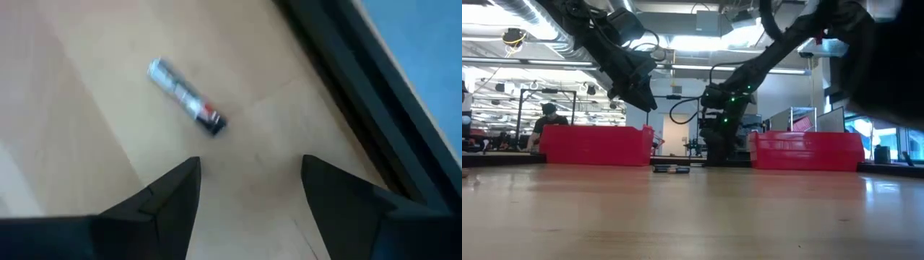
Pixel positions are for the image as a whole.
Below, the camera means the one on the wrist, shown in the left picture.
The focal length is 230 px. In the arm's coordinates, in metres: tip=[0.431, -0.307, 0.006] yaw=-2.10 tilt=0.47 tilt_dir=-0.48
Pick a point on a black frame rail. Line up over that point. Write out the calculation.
Black frame rail: pixel (361, 95)
Going straight down, the gripper lands at: (252, 168)
Offset right in the picture ≈ 0.047 m
Offset up in the picture ≈ 0.032 m
Picture right, in the arm's axes = (cos(yaw), sin(yaw)) = (cos(-2.10), sin(-2.10)) = (-0.505, -0.863)
Picture up, in the arm's axes = (-sin(yaw), cos(yaw)) = (0.863, -0.505)
Move = offset right × picture right + offset up × picture up = 0.047 × (-0.505, -0.863) + 0.032 × (0.863, -0.505) = (0.004, -0.057) m
Target = tip + move = (0.431, -0.307) + (0.004, -0.057) = (0.435, -0.364) m
Length of the move = √(0.004² + (-0.057)²) = 0.057 m
Lined up to begin with (within 0.02 m)? 0.057 ≥ 0.02, so no
